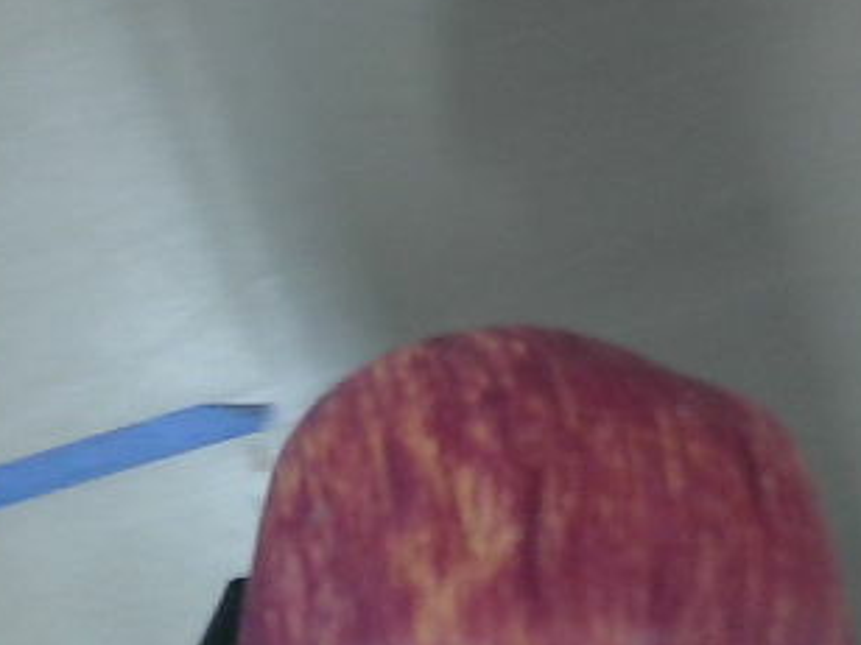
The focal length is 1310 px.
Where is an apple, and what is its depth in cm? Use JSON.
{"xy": [546, 638], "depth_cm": 10.5}
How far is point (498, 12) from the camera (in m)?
0.264
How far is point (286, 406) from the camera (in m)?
0.292
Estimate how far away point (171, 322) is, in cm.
28.8
